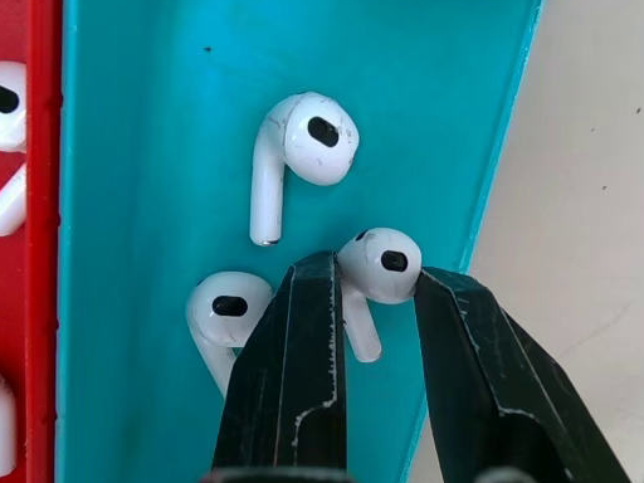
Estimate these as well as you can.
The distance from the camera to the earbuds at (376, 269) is 3.7 in.
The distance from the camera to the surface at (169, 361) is 4.2 in.
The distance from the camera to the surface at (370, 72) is 3.8 in.
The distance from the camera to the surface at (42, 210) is 2.7 in.
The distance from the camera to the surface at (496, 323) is 2.8 in.
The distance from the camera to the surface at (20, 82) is 3.3 in.
